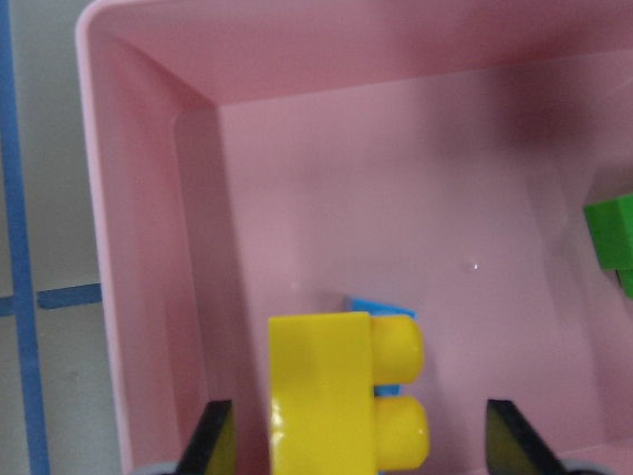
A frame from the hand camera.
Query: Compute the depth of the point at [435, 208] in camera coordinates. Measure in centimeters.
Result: 29.0
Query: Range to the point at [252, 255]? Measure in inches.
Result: 11.2
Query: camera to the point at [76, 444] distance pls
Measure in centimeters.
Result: 27.7
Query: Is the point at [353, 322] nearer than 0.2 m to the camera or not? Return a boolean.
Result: True
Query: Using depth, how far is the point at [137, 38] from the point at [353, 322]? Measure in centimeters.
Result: 14.4
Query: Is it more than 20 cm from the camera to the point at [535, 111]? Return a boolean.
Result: True
